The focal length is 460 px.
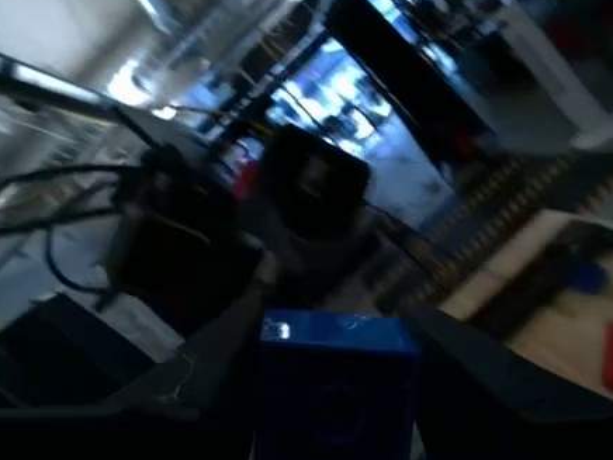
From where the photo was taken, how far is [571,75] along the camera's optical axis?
2.548 metres

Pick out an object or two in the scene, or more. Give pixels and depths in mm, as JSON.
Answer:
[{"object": "chunky blue studded brick", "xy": [338, 367], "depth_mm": 81}]

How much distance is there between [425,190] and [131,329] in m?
2.991

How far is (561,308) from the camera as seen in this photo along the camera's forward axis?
1.853ft

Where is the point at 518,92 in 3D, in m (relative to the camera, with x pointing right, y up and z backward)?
(1.817, 1.184, -3.983)

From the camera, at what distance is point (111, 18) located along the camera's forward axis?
354.8 cm

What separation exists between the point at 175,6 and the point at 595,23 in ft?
10.404

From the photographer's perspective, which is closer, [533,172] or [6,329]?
[533,172]

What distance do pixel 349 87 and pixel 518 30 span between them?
1.705 m

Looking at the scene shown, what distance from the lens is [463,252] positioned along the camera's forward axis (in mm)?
2750

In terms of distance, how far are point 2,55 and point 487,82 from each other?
357.0 centimetres

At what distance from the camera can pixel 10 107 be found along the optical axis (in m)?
3.514

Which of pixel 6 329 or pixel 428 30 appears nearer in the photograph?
pixel 6 329

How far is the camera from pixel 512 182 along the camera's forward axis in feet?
9.918

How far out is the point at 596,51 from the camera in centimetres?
261.9

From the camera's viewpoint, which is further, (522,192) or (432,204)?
(432,204)

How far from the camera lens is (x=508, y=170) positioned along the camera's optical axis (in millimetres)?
3222

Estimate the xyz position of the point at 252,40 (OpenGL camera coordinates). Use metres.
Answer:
(-0.481, 1.671, -4.013)
